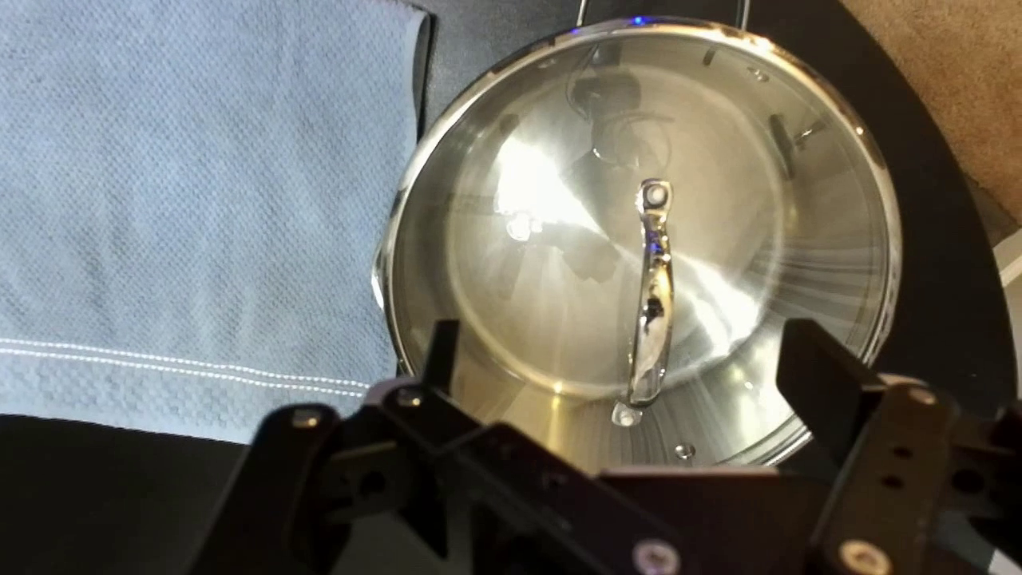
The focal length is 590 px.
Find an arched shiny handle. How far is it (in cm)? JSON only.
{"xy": [655, 320], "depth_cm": 23.6}
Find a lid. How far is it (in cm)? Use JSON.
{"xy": [647, 210], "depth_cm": 24.9}
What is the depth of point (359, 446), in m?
0.111
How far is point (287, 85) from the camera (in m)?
0.367
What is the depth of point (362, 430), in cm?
11.4
